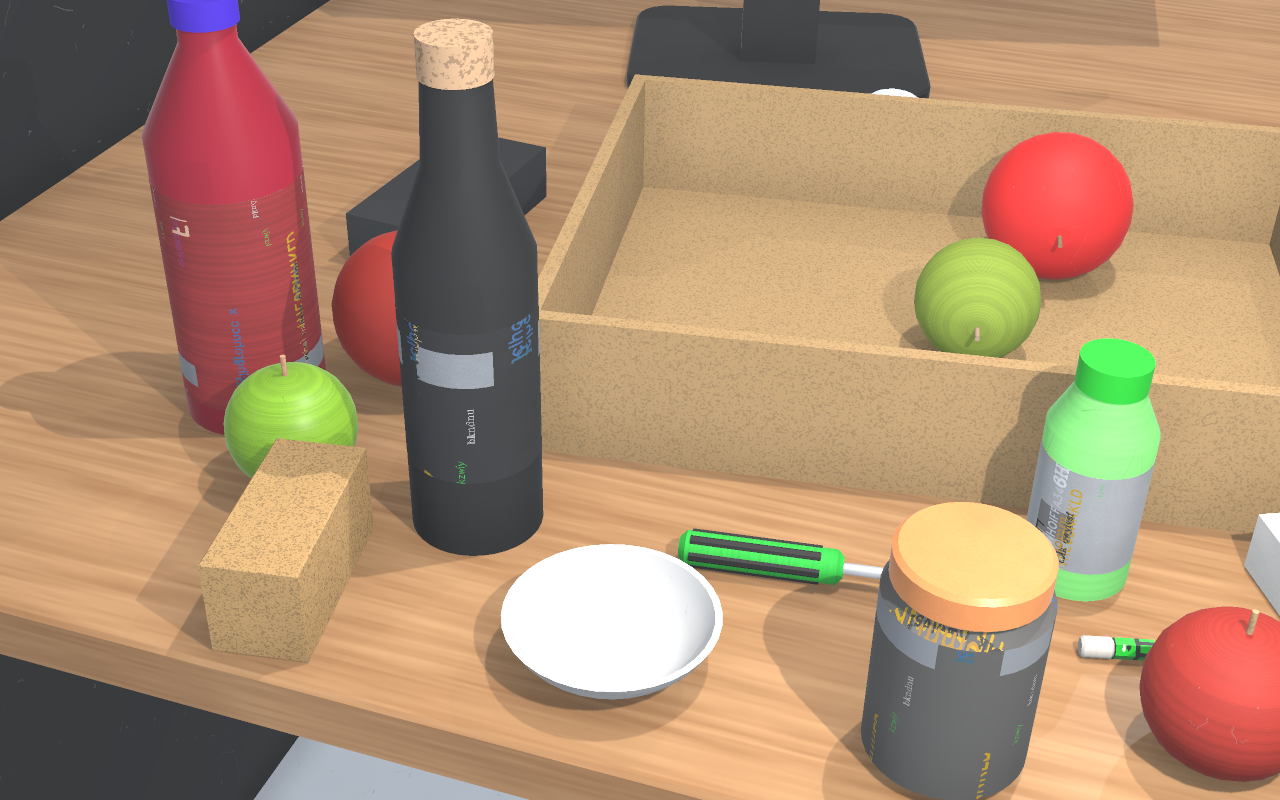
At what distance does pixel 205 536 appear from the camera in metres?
0.714

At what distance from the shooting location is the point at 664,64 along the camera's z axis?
1.166 meters

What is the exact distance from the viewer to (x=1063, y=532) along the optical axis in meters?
0.671

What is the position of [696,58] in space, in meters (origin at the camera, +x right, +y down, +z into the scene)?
(0.042, -0.254, 1.177)

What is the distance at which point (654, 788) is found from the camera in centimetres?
59.7

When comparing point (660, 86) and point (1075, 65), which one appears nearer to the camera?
point (660, 86)

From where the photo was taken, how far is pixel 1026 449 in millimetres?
724

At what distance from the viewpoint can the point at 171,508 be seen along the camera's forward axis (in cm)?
73.1

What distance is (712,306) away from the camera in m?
0.887

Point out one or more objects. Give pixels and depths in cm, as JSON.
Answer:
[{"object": "bottle", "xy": [1097, 468], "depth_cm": 64.8}, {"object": "monitor", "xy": [781, 47], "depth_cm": 116.7}]

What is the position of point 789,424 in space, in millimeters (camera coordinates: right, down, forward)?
(70, 11, 739)

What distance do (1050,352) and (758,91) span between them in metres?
0.246

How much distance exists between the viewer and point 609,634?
65.8 centimetres

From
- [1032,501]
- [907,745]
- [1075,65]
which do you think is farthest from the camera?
[1075,65]

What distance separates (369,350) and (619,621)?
207mm

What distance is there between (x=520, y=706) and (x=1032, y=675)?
200 millimetres

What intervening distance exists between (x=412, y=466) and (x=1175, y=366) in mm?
413

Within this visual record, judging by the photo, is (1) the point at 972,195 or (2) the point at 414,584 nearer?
(2) the point at 414,584
